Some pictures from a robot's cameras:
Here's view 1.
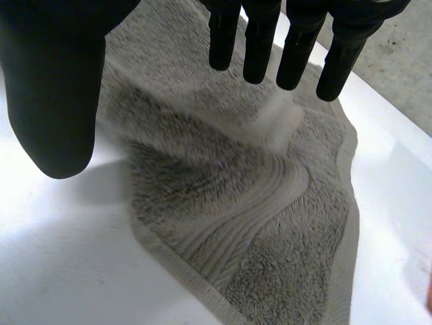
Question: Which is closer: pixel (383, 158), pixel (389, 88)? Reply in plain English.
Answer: Of pixel (383, 158) and pixel (389, 88), the shallower in depth is pixel (383, 158).

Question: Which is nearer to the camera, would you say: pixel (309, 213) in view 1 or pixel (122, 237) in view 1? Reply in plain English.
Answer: Weighing pixel (309, 213) in view 1 against pixel (122, 237) in view 1 for camera distance, the nearer is pixel (122, 237) in view 1.

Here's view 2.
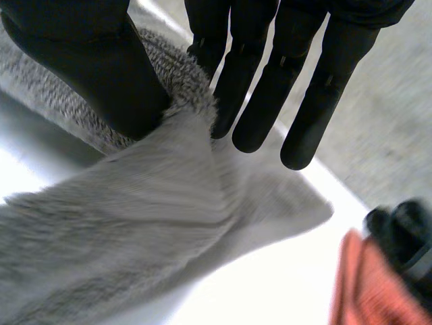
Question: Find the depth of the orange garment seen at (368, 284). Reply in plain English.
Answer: The camera sees the orange garment seen at (368, 284) at a depth of 20.1 centimeters.

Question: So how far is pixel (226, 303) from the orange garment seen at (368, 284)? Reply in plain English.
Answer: Measured point to point, pixel (226, 303) and the orange garment seen at (368, 284) are 12.1 centimeters apart.

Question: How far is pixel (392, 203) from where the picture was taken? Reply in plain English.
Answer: From the lens, pixel (392, 203) is about 52.4 centimeters away.

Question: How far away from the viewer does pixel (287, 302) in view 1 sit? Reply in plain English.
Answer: From where the picture was taken, pixel (287, 302) in view 1 is about 13.3 centimeters away.

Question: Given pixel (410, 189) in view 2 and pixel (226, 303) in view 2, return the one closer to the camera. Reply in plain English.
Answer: Comparing how far pixel (410, 189) in view 2 and pixel (226, 303) in view 2 are from the camera, the nearer is pixel (226, 303) in view 2.

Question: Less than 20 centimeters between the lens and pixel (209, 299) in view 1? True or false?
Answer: true

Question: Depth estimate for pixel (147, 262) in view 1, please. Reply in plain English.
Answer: The camera sees pixel (147, 262) in view 1 at a depth of 11.4 centimeters.

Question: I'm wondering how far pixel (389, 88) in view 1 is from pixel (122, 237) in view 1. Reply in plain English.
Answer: The 3D distance between pixel (122, 237) in view 1 and pixel (389, 88) in view 1 comes to 57.1 centimeters.

